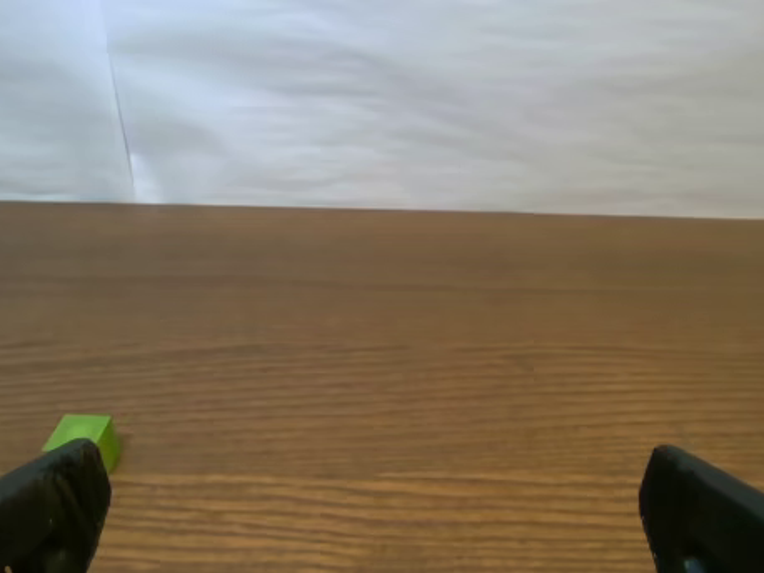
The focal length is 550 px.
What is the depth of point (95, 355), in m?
0.40
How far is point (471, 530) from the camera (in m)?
0.28
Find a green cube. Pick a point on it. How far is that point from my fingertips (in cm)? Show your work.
Where the fingertips would meet: at (372, 473), depth ≈ 9.9 cm
Green cube: at (79, 425), depth ≈ 30.4 cm
Forward = object depth − fingertip depth = 30.4 − 9.9 = 20.5 cm
Right of the fingertips ≈ -16.4 cm
Down from the fingertips ≈ 3.7 cm
Distance = √(forward² + right² + down²) = √(20.5² + (-16.4)² + 3.7²) = 26.5 cm
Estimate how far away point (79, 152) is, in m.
0.60
